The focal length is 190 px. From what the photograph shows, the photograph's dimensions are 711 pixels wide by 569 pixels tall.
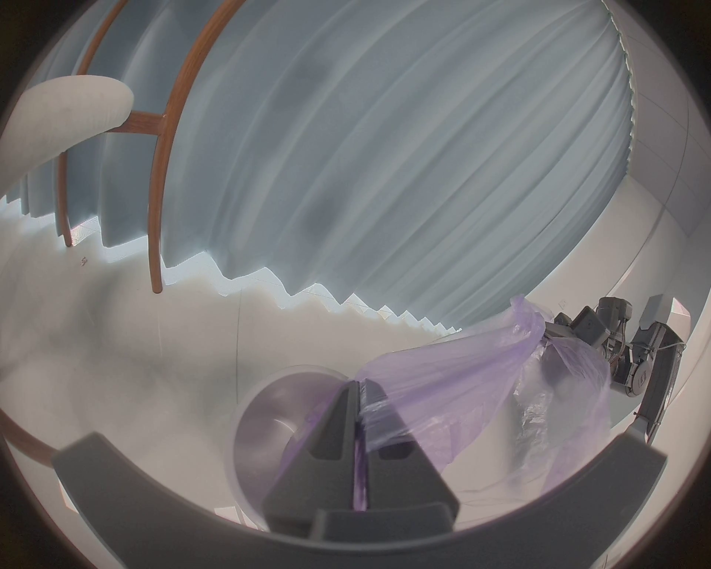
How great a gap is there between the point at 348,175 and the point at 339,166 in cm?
3.1

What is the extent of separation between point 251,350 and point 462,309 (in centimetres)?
115.0

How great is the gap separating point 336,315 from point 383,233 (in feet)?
1.144

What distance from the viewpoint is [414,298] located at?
2.952 ft

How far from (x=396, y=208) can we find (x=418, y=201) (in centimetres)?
6.8

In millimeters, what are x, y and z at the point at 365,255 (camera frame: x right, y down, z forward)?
(33, -96, 624)

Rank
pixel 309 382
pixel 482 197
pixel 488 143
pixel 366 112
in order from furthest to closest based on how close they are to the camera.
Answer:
pixel 482 197 > pixel 488 143 > pixel 366 112 > pixel 309 382

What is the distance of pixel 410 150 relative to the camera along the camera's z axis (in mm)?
353

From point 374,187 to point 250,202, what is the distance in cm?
27.8

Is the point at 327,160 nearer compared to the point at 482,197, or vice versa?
the point at 327,160

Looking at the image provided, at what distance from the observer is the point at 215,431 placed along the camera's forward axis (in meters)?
0.261

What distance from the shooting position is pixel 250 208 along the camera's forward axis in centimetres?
37.0

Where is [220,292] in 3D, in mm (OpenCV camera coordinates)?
(-382, 21, 476)

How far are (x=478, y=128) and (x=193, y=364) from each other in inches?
36.86

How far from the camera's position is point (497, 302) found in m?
1.228

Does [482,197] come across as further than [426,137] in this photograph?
Yes

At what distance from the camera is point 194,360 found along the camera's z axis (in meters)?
0.323

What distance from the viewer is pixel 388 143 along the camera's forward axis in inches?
13.87

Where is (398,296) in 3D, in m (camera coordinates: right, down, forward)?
(0.195, 0.052, 0.860)

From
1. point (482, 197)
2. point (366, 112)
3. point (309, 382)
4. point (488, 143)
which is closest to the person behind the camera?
point (309, 382)

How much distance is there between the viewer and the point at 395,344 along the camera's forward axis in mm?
821

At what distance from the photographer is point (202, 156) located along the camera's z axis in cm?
25.5

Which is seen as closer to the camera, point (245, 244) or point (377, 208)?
point (245, 244)
